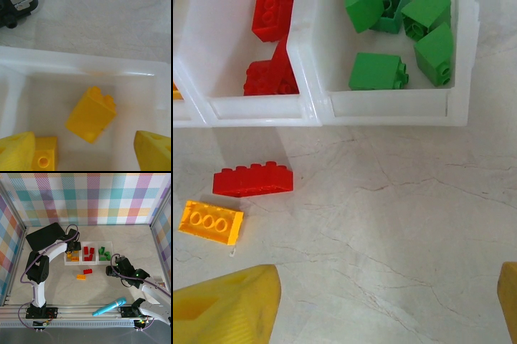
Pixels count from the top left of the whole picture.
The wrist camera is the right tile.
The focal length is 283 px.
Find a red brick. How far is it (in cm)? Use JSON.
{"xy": [253, 180], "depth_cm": 24.4}
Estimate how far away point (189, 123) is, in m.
0.264
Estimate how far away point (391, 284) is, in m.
0.229
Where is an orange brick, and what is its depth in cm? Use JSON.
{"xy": [212, 222], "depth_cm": 27.1}
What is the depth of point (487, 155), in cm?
23.0
